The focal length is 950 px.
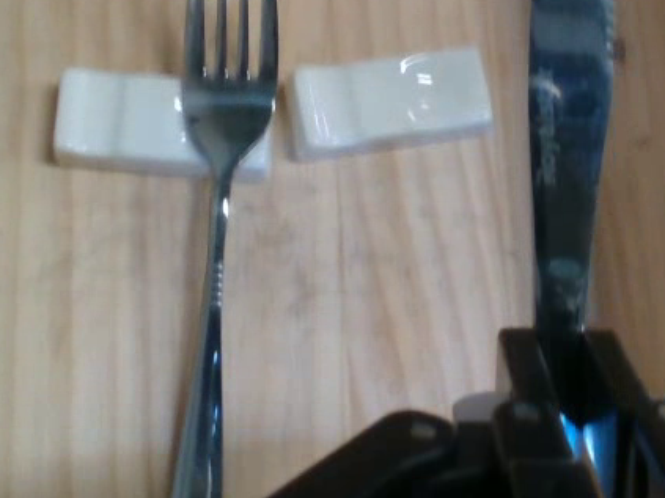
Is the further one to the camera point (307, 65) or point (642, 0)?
point (307, 65)

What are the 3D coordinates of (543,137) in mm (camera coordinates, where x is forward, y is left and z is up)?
(168, -38, 20)

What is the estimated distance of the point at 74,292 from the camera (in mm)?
349

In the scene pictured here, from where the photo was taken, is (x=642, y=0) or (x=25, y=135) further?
(x=25, y=135)

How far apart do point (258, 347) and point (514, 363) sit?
0.666 ft

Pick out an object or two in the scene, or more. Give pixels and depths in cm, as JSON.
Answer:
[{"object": "knife", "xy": [569, 150], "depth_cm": 16.7}, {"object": "fork", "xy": [220, 220], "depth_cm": 34.3}]

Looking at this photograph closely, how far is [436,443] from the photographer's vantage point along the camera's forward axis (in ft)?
0.435

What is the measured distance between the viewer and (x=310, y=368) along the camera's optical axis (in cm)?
35.4

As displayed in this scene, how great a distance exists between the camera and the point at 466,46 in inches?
15.14

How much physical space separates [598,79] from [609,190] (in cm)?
20.6

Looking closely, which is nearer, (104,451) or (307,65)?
(104,451)

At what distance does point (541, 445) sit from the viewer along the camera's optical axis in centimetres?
12.7

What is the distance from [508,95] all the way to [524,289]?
0.263 feet

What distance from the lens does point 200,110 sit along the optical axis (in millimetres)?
343

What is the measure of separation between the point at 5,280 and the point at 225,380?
0.280 feet

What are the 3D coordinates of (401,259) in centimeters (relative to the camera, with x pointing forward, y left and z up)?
(36.6, -2.7, -0.4)

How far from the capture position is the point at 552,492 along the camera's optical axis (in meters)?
0.111

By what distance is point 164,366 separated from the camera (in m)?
0.348
